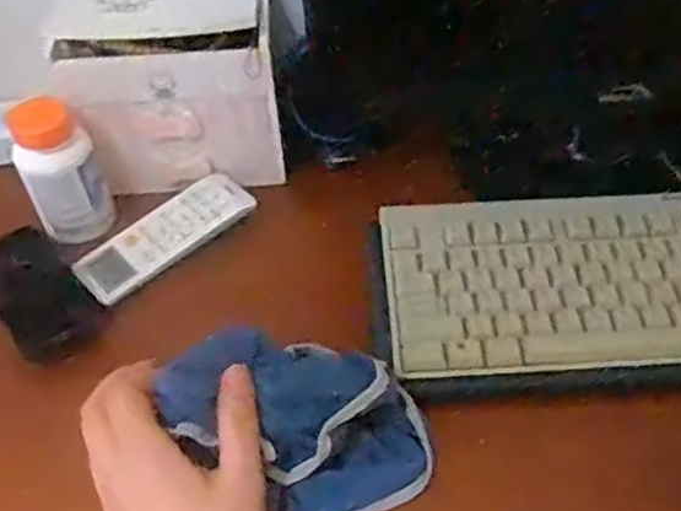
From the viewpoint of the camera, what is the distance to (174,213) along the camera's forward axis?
0.590 m

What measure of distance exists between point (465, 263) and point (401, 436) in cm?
14.0

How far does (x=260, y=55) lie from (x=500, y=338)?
0.825 feet

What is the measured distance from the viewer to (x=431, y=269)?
0.536 m

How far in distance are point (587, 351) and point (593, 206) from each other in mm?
127

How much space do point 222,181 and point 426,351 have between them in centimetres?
22.0

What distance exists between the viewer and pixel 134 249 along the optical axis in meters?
0.576

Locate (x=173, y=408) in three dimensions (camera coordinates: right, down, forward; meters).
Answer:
(-0.087, 0.081, 0.414)

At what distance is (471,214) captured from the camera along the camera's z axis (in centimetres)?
56.8

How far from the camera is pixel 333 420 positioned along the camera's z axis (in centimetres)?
41.6

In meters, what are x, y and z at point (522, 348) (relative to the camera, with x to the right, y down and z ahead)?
(0.115, 0.059, 0.491)

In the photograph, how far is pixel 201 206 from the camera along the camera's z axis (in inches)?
23.14

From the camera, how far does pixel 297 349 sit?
46.1 centimetres

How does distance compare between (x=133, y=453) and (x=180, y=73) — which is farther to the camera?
(x=180, y=73)

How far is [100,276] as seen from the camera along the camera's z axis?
0.564m

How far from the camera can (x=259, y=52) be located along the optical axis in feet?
1.840

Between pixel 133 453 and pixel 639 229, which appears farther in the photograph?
pixel 639 229

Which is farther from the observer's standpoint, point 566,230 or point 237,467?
point 566,230

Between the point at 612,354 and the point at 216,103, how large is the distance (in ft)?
1.058

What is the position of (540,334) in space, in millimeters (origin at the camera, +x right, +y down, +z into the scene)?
(127, 52, 497)

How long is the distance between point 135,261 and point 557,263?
293 mm

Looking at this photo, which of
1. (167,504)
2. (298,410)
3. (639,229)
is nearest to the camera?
(167,504)

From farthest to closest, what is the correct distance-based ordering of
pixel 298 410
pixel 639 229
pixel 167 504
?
pixel 639 229
pixel 298 410
pixel 167 504
